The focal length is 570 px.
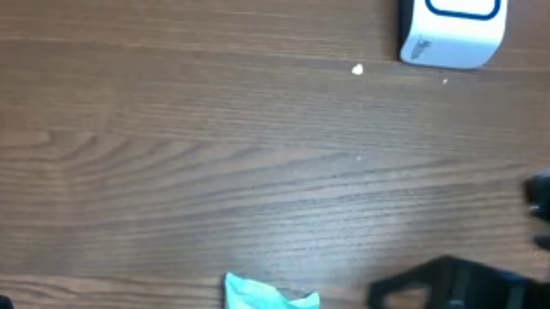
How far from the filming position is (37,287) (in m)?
0.47

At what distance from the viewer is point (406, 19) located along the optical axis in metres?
0.53

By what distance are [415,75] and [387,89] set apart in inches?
1.32

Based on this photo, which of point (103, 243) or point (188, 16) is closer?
point (103, 243)

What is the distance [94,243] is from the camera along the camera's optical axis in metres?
0.49

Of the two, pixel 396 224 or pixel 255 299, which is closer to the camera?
pixel 255 299

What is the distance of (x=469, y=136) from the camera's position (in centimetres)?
54.0

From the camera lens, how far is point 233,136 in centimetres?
51.9

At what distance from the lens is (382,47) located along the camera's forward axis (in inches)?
21.87

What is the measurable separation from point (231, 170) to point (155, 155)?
0.226 feet

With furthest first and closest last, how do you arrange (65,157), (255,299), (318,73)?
(318,73) > (65,157) > (255,299)

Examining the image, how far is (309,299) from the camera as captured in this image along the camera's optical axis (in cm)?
47.5

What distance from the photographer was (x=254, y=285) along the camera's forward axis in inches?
18.85

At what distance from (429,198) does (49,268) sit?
336mm

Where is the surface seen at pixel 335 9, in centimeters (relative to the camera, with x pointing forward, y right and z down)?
(56.2, 6.2, -14.6)

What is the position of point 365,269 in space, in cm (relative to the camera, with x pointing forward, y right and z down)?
(50.0, 8.0, 10.2)

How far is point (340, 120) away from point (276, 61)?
8.4 centimetres

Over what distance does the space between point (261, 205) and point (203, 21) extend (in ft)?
0.61

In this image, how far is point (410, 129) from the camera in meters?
0.54

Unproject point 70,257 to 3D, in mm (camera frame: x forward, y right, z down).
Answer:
(481, -169, 85)

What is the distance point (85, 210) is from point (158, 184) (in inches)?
2.51

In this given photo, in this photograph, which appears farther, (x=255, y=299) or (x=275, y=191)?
(x=275, y=191)

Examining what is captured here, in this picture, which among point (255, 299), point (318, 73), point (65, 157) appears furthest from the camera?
point (318, 73)
